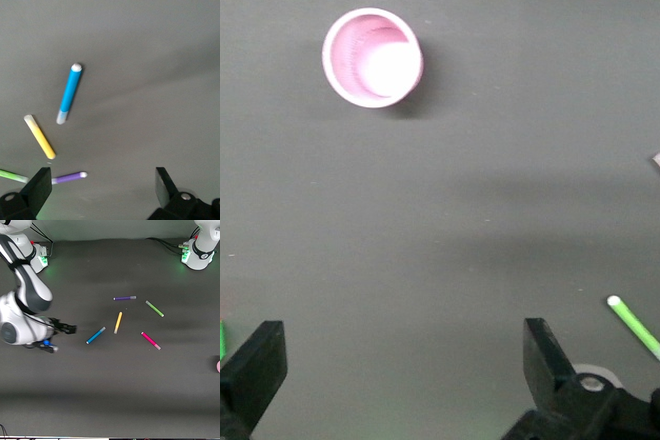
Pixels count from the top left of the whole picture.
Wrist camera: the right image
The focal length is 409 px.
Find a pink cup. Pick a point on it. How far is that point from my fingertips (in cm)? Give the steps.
Where the fingertips would meet: pixel (406, 346), depth ≈ 16.4 cm
Pink cup: pixel (373, 58), depth ≈ 46.3 cm
Forward = object depth - fingertip depth = 46.3 - 16.4 = 29.9 cm
Right of the fingertips ≈ -5.6 cm
Down from the fingertips ≈ -21.4 cm
Straight-line distance = √(forward² + right² + down²) = √(29.9² + (-5.6)² + (-21.4)²) = 37.2 cm
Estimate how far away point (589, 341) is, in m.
0.554
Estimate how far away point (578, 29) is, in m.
0.455
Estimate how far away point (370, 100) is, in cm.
40.3
